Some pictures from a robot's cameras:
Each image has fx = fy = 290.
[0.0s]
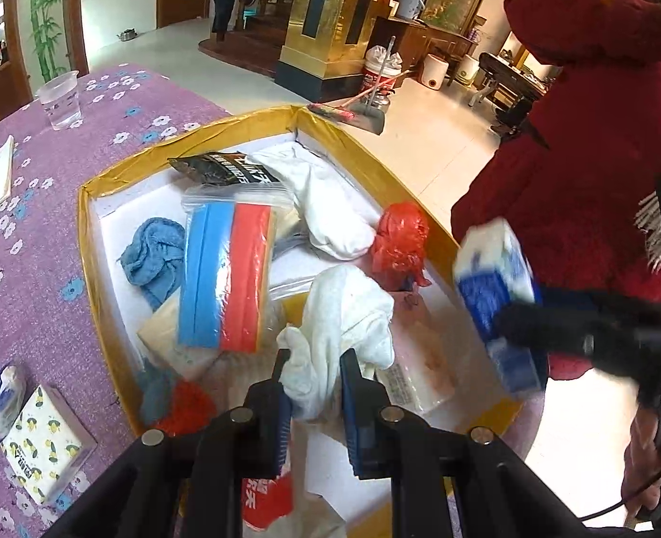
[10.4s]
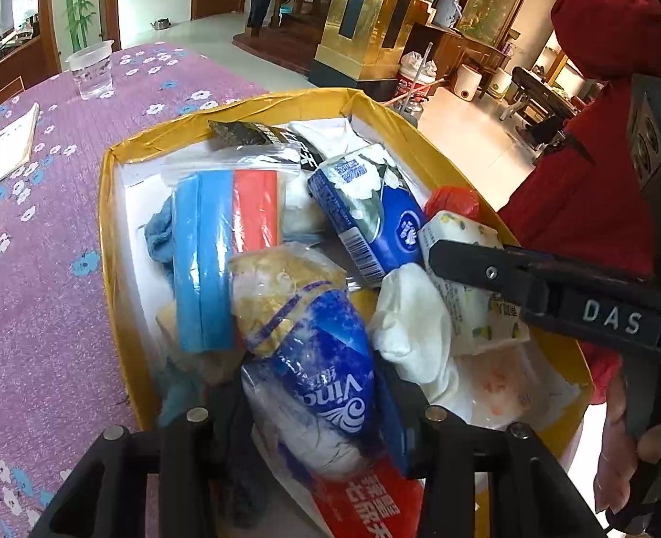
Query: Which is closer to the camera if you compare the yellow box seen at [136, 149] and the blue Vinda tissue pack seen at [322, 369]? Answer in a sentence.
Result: Checking the yellow box seen at [136, 149] against the blue Vinda tissue pack seen at [322, 369], the one with less depth is the blue Vinda tissue pack.
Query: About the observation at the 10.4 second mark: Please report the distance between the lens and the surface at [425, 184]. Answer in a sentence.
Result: The range from the camera to the surface at [425, 184] is 22.9 cm.
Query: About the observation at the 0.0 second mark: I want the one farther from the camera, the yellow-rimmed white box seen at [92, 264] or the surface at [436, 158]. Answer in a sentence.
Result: Between the yellow-rimmed white box seen at [92, 264] and the surface at [436, 158], the more distant from the lens is the surface at [436, 158].
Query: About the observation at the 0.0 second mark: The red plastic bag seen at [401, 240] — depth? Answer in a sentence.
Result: The estimated depth of the red plastic bag seen at [401, 240] from the camera is 19.6 cm.
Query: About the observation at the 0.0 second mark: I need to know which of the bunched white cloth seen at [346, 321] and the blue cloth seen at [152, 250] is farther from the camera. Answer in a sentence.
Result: Of the bunched white cloth seen at [346, 321] and the blue cloth seen at [152, 250], the one farther from the camera is the blue cloth.
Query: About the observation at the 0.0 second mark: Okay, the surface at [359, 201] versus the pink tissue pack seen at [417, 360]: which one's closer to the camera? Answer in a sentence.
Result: Between the surface at [359, 201] and the pink tissue pack seen at [417, 360], the one closer to the camera is the pink tissue pack seen at [417, 360].
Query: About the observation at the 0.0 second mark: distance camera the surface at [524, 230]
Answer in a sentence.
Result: As far as I can tell, the surface at [524, 230] is 31.9 cm from the camera.
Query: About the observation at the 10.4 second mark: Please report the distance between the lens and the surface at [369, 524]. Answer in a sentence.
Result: The surface at [369, 524] is at a depth of 8.1 cm.
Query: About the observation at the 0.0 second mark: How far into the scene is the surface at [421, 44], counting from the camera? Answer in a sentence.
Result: Along the camera's viewing axis, the surface at [421, 44] is 229.9 cm out.
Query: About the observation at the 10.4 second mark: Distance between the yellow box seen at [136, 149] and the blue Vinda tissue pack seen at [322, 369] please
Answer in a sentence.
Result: A string stretched from the yellow box seen at [136, 149] to the blue Vinda tissue pack seen at [322, 369] would measure 20.3 cm.
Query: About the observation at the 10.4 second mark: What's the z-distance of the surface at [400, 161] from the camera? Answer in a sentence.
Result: As far as I can tell, the surface at [400, 161] is 24.2 cm from the camera.
